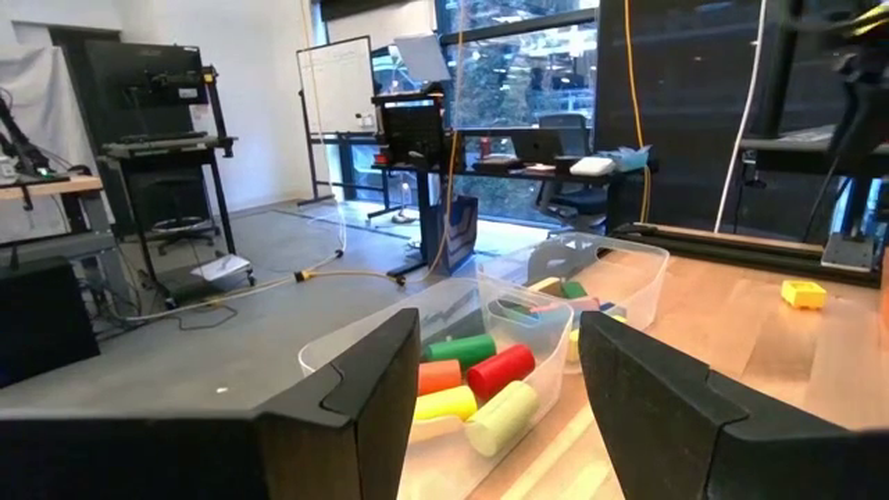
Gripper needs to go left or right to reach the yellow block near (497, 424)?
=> Right.
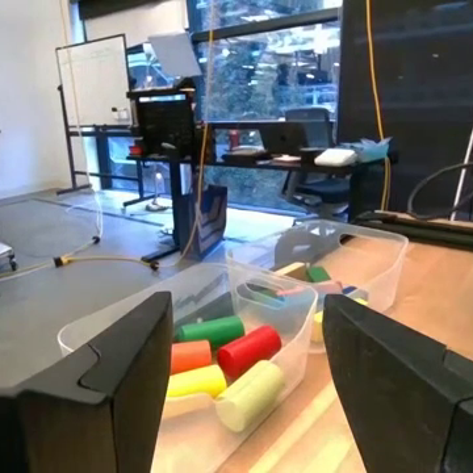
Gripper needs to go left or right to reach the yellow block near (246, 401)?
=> Right.
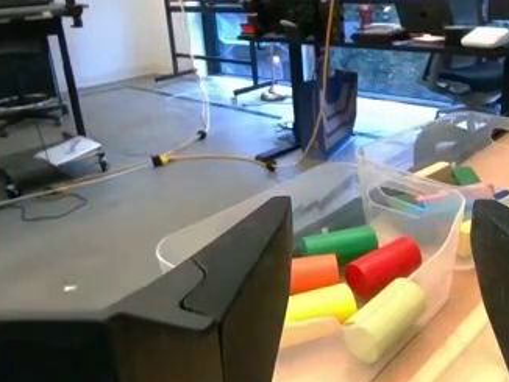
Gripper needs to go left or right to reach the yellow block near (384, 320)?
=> Right.
